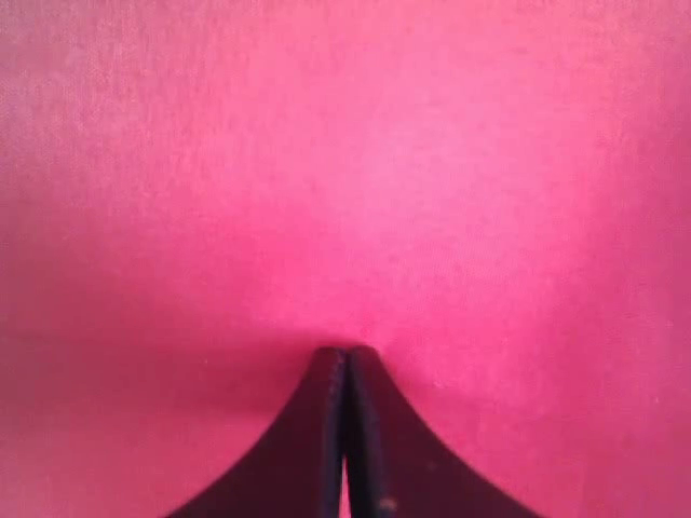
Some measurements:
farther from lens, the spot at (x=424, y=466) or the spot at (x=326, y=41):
spot at (x=326, y=41)
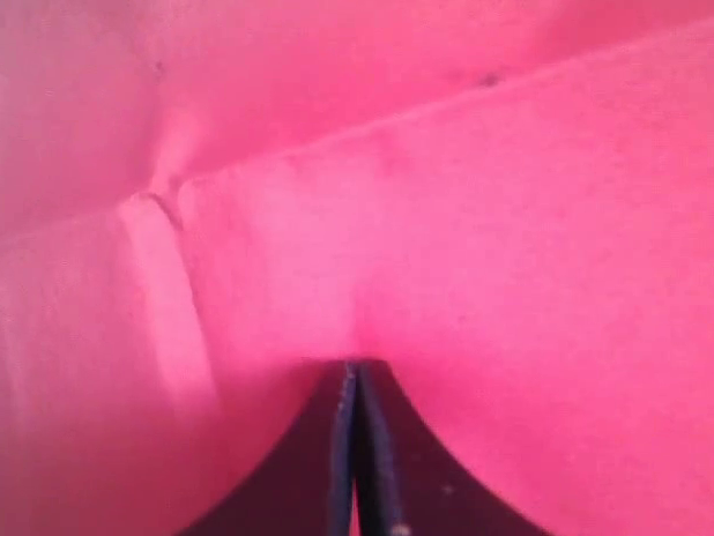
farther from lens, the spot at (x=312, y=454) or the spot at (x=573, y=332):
spot at (x=573, y=332)
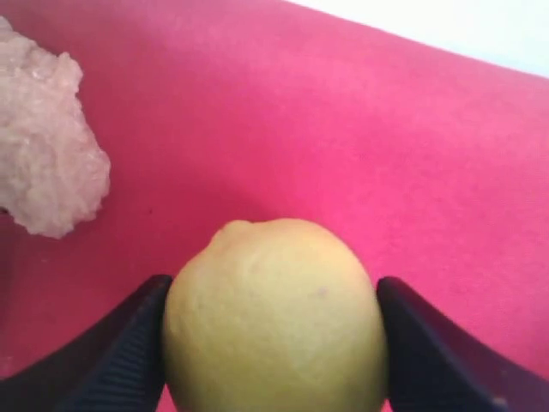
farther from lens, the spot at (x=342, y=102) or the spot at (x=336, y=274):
spot at (x=342, y=102)
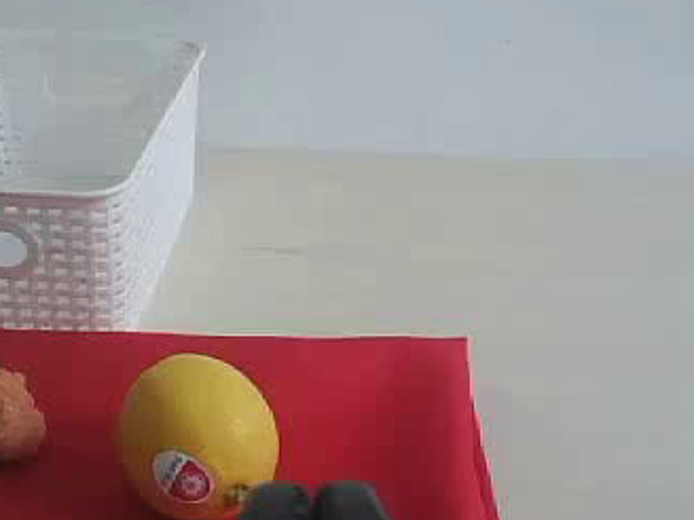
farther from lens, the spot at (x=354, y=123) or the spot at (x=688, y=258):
spot at (x=354, y=123)
